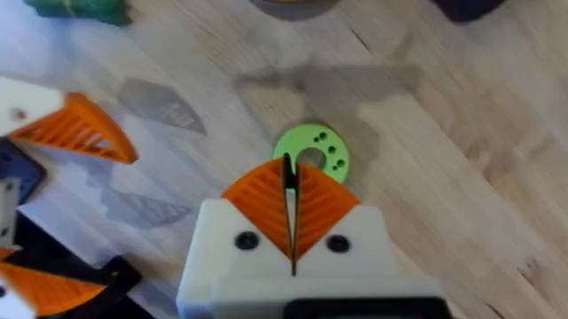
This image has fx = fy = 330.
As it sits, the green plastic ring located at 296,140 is 1.9 centimetres tall.
